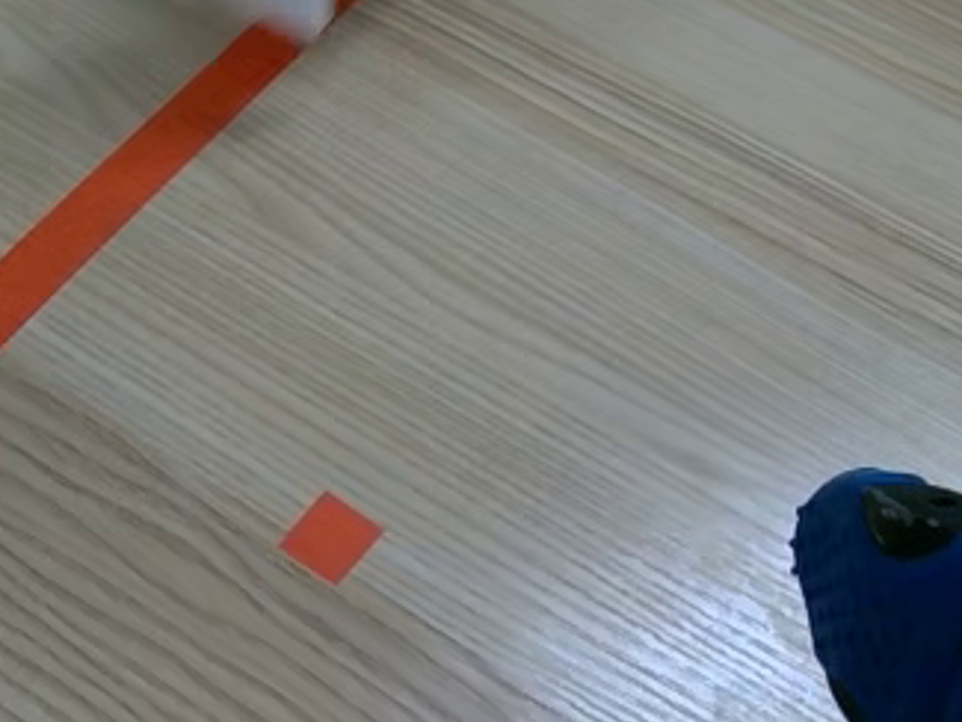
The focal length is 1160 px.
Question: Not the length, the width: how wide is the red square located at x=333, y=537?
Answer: 0.7 inches

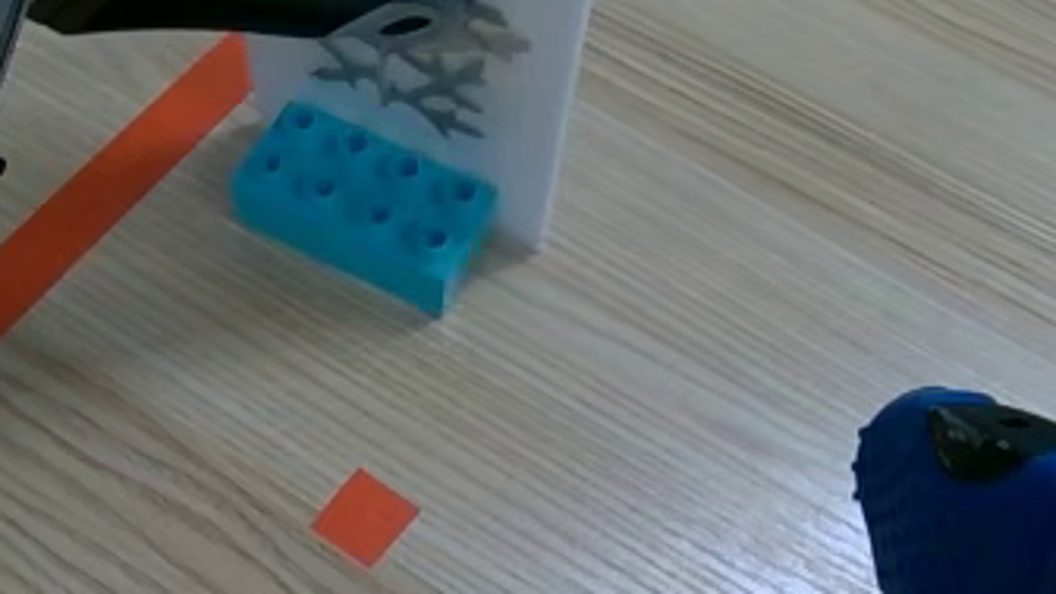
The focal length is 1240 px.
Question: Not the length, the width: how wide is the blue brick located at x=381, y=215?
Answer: 1.4 inches

